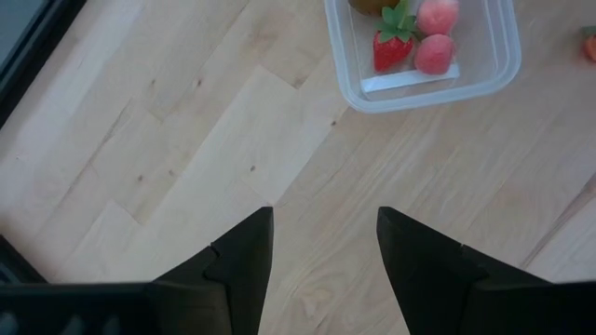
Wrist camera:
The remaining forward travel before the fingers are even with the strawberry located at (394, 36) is 16.0 centimeters.
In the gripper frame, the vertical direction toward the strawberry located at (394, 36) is up.
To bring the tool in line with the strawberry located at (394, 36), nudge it right.
